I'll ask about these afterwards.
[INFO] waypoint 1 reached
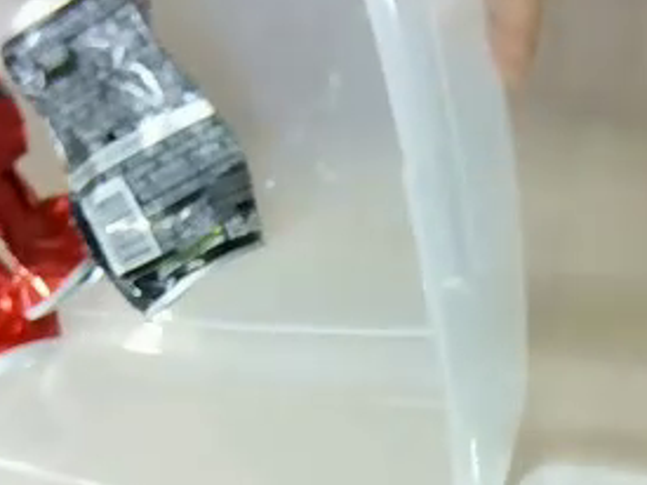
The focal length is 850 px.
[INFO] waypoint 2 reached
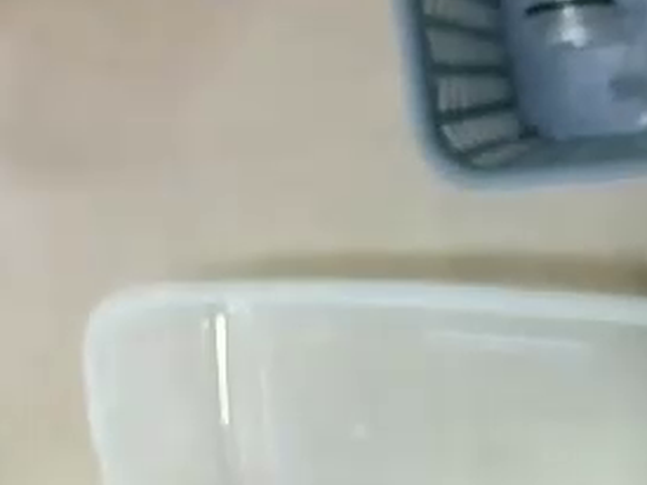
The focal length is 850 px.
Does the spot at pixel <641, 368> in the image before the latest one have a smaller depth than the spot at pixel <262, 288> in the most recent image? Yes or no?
yes
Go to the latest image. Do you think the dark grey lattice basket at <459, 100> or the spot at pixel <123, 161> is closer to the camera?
the dark grey lattice basket at <459, 100>
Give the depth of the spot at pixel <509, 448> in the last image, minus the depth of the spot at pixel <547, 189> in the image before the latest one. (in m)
0.088 metres
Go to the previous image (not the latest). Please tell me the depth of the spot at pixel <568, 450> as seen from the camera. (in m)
~0.394 metres
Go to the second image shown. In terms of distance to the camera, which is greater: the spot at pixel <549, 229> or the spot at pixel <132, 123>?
the spot at pixel <132, 123>
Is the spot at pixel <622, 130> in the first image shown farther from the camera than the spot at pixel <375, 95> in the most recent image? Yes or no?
no
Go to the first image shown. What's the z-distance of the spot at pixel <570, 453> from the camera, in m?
~0.394 metres
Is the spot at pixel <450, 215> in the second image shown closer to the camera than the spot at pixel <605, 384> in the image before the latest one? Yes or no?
no
